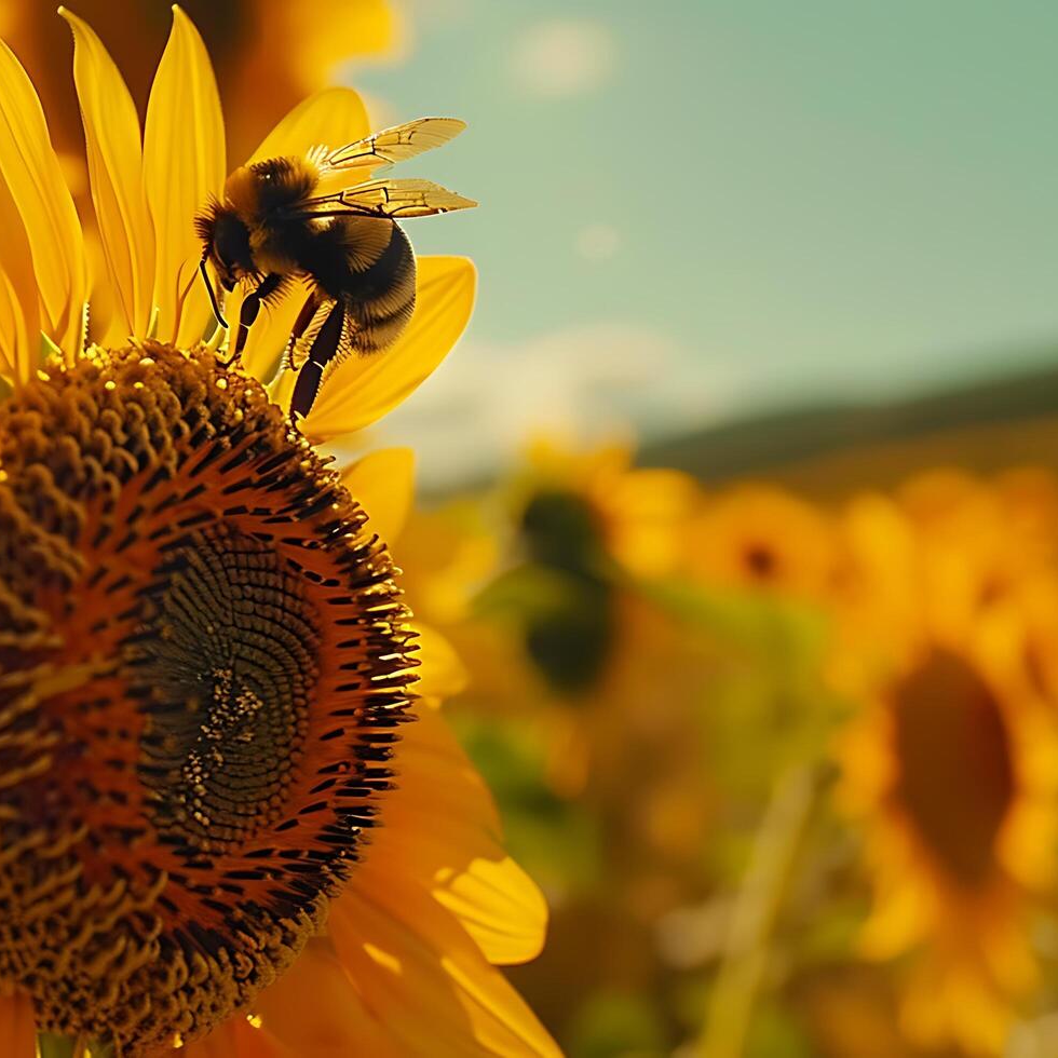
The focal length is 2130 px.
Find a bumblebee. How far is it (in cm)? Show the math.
Position in the image: (327, 242)
Opposite edges: (233, 352), (441, 118)
Apparent span = sqrt((441 - 233)^2 + (352 - 118)^2) = 313 px
Actual span: about 2.4 cm
Distance from the camera = focal length * actual span / apparent span = 2130 * 2.4 / 313 = 16.3 cm
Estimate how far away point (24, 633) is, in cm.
13.7
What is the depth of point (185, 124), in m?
0.160
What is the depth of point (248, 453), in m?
0.153
